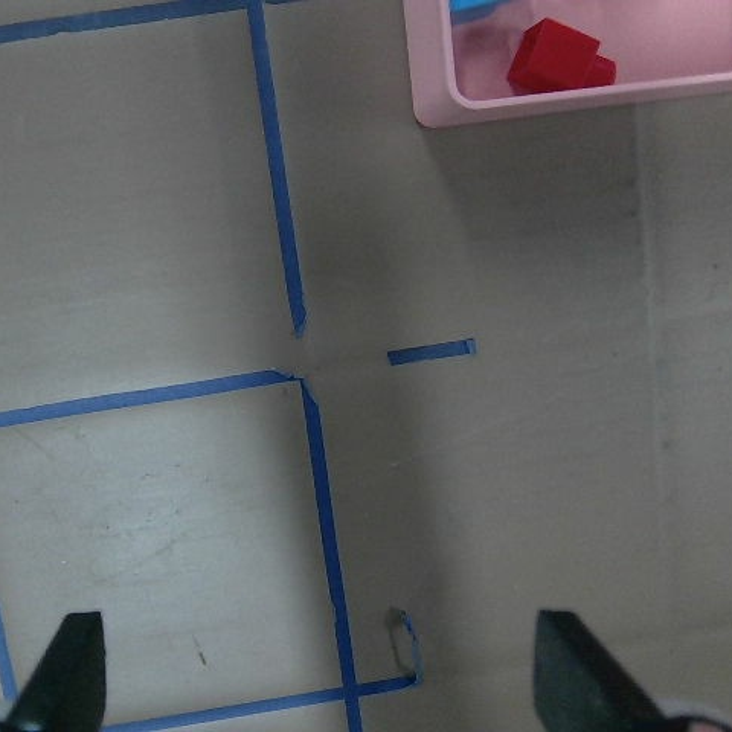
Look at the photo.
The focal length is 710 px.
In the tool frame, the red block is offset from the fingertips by 15.9 centimetres right, 21.2 centimetres up and 29.2 centimetres forward.
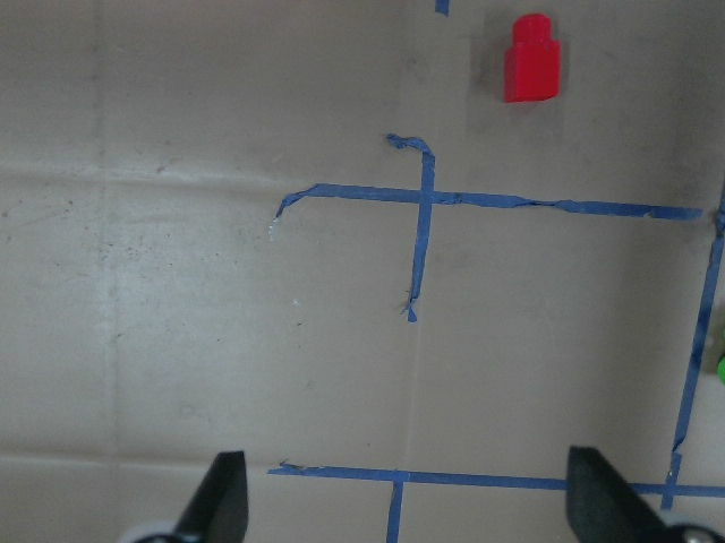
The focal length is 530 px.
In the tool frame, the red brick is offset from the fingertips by 10.4 centimetres right, 18.3 centimetres up and 23.1 centimetres forward.
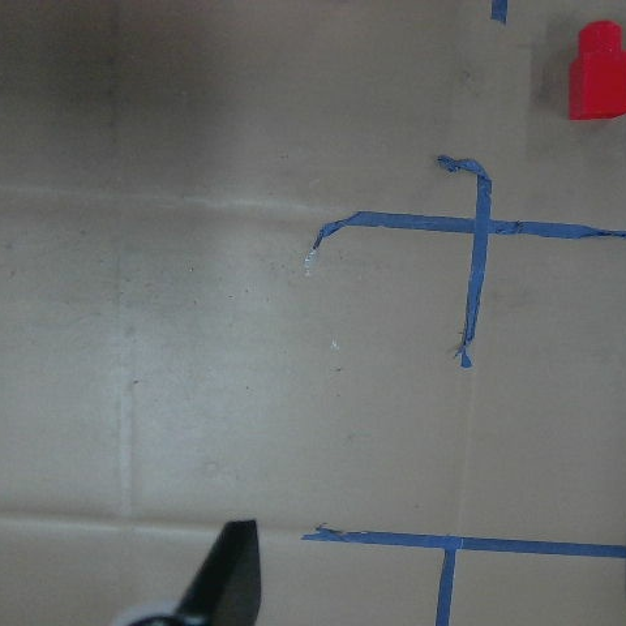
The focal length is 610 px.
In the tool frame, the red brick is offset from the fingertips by 11.5 centimetres right, 18.2 centimetres up and 24.2 centimetres forward.
